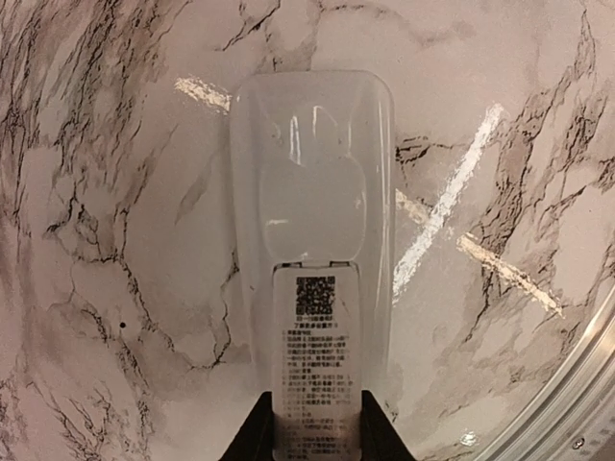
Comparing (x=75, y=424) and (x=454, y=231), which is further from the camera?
(x=75, y=424)

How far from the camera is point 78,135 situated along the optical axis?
10.5cm

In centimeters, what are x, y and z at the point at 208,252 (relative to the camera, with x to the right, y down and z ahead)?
(-3.9, 0.5, 11.5)

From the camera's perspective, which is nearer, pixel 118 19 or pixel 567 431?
pixel 118 19

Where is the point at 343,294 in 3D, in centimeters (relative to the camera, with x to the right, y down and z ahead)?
(0.8, 1.6, 8.8)

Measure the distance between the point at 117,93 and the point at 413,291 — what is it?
13.6 centimetres

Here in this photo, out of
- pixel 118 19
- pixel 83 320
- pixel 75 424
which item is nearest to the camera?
pixel 118 19

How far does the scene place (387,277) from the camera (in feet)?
0.347

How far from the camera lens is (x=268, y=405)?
0.258ft

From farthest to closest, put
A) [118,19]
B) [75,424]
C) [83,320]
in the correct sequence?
[75,424]
[83,320]
[118,19]

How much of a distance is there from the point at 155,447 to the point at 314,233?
0.522 feet

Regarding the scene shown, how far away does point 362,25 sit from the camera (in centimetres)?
9.4

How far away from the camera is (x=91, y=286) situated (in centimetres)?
12.1

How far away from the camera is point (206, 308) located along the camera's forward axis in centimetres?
12.0

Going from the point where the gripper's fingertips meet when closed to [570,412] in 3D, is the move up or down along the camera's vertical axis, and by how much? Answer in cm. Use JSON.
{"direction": "down", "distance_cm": 5.2}

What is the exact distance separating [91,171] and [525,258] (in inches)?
7.00

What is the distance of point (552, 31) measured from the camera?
88mm

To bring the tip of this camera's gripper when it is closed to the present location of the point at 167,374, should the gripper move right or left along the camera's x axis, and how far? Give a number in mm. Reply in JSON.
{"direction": "left", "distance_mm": 68}

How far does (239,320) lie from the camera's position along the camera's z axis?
0.396 feet

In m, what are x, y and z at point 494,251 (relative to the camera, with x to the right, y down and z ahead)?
(0.069, 0.005, 0.111)

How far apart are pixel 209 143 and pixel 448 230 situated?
0.089 metres

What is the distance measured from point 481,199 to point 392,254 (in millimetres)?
40

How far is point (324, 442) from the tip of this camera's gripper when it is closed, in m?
0.020

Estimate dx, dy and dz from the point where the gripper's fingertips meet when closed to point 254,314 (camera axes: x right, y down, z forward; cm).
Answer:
(-2.3, -2.4, 2.4)

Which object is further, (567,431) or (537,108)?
(567,431)

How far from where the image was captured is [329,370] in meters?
0.081
